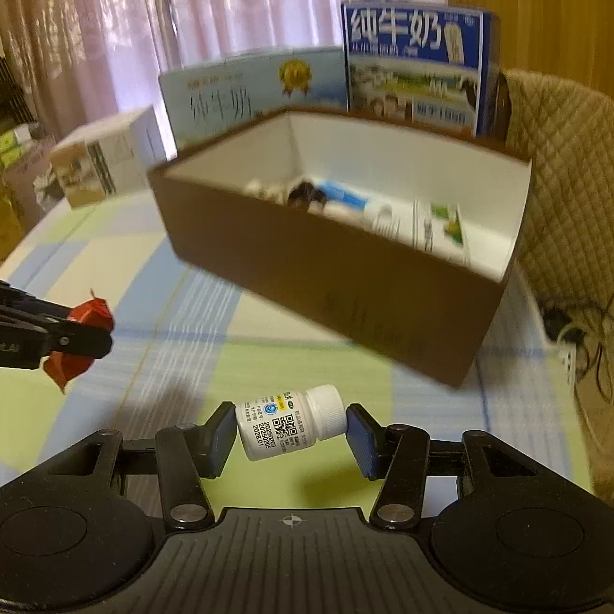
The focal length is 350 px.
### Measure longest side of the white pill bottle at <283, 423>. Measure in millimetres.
close to 42 mm

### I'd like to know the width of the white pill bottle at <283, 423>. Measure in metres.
My estimate is 0.023 m.

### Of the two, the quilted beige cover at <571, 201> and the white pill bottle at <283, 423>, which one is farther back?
The quilted beige cover is the more distant one.

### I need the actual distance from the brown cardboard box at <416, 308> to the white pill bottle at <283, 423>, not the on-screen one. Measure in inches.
They're about 5.2 in apart.

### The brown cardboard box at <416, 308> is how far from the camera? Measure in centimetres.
Close to 22.2 cm.

